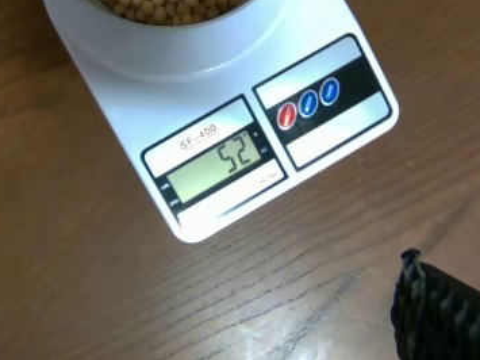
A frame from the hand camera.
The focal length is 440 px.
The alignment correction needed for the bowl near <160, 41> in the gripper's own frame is 0.014 meters left and 0.019 meters up.
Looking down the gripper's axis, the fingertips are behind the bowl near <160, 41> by 0.134 meters.
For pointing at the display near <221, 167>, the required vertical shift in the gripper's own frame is down.
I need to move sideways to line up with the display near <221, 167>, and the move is 0.018 meters right.
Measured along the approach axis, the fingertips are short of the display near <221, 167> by 0.146 meters.
